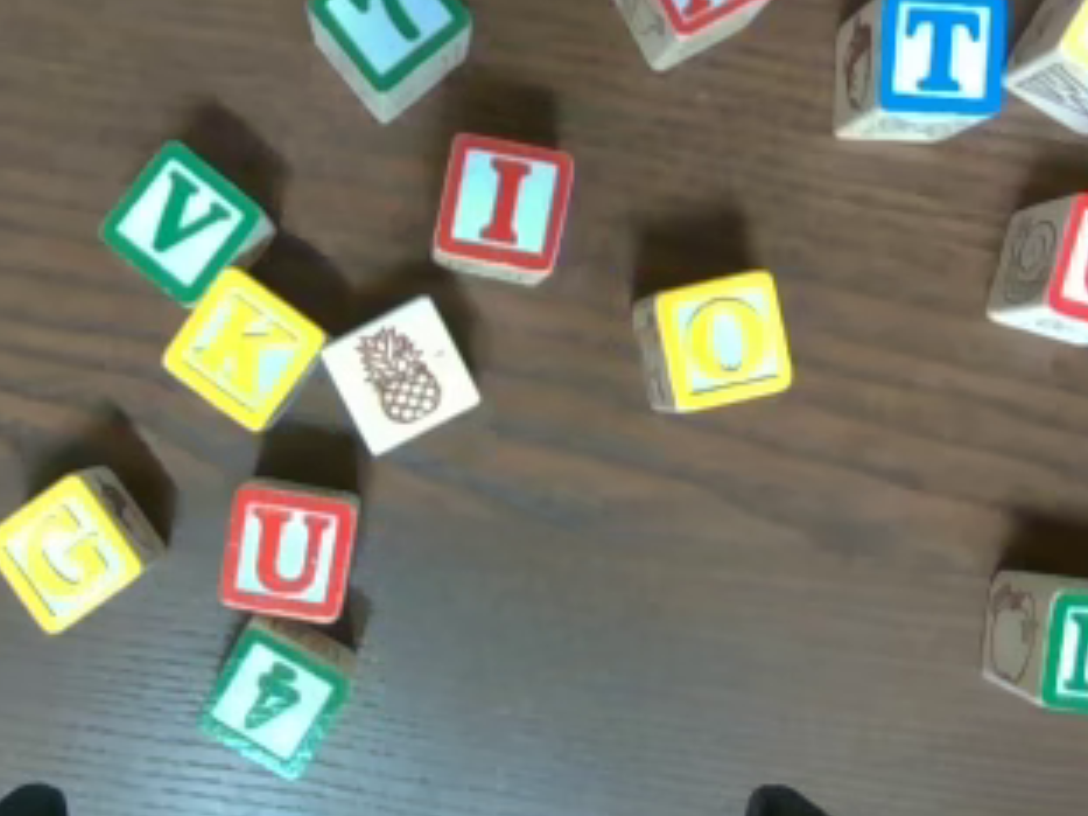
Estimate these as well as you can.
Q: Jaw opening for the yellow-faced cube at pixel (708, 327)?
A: About 3.4 cm.
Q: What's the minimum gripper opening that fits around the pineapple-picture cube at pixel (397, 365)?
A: About 2.9 cm.
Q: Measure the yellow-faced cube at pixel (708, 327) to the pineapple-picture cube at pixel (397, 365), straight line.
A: About 7.6 cm.
